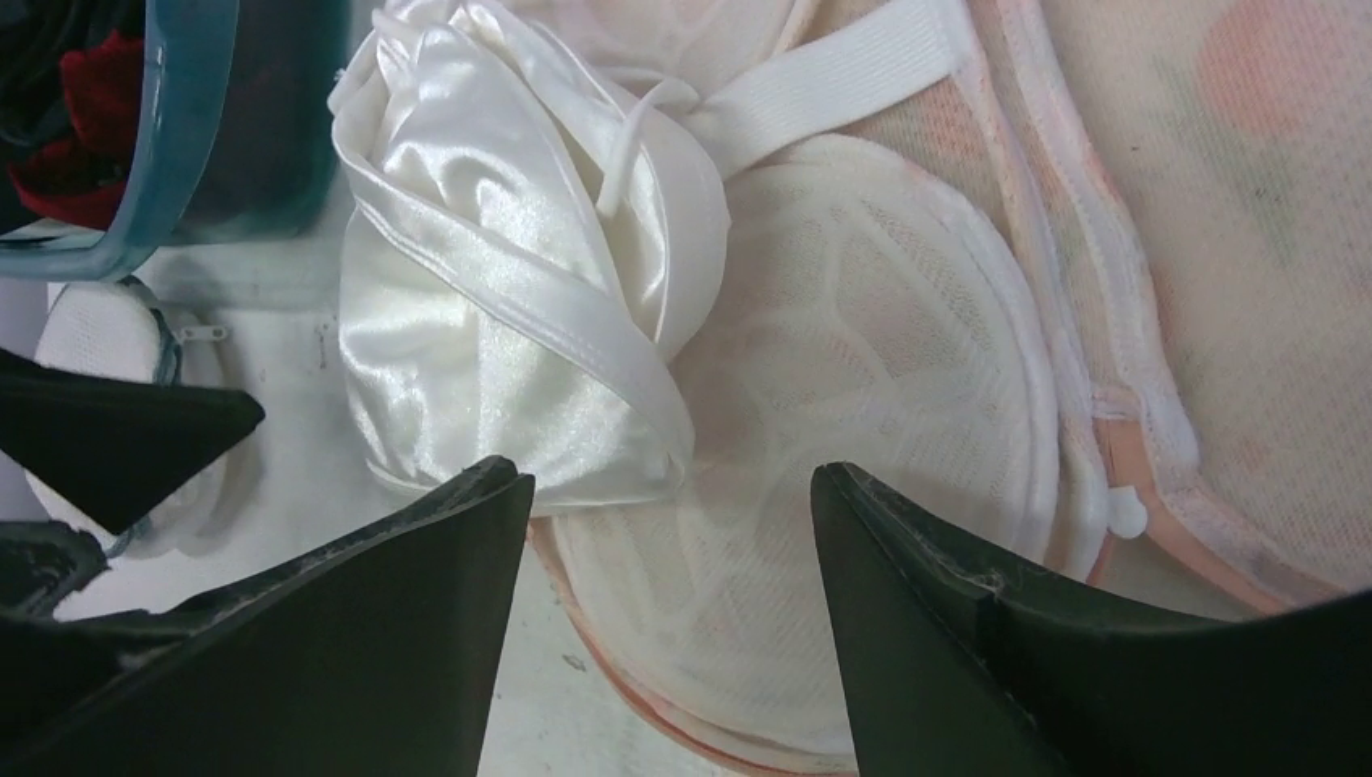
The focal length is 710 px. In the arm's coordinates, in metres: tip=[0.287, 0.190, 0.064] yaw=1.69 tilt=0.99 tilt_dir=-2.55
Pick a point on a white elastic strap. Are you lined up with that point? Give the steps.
White elastic strap: pixel (874, 63)
Where the gripper would land if lowered straight down: (787, 447)
Error right in the image: about 0.030 m
Error up in the image: about 0.092 m
Image right, in the arm's axes = (cos(yaw), sin(yaw)) = (cos(1.69), sin(1.69)) = (-0.119, 0.993)
Image up, in the arm's axes = (-sin(yaw), cos(yaw)) = (-0.993, -0.119)
Move = error right * image right + error up * image up = 0.030 * (-0.119, 0.993) + 0.092 * (-0.993, -0.119) = (-0.095, 0.019) m
Goal = tip + move = (0.287, 0.190) + (-0.095, 0.019) = (0.192, 0.209) m
Distance to move = sqrt((-0.095)^2 + 0.019^2) = 0.097 m
Lined up (within 0.02 m)? 0.097 >= 0.02, so no
